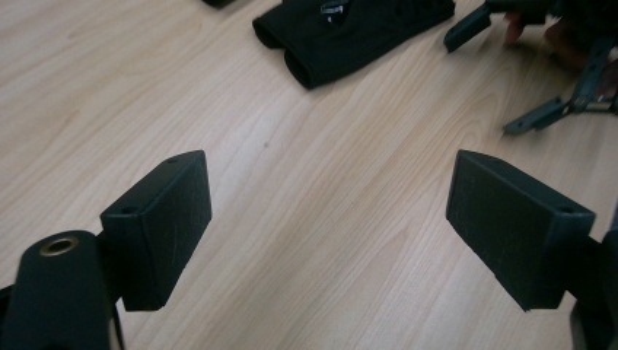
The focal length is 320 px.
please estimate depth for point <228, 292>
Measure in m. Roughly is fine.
0.19 m
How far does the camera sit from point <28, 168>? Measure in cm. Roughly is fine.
20 cm
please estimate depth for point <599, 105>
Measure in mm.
216 mm
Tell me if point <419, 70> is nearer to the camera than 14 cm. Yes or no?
no
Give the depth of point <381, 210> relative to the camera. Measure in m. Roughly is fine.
0.22 m
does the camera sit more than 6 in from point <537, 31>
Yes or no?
yes
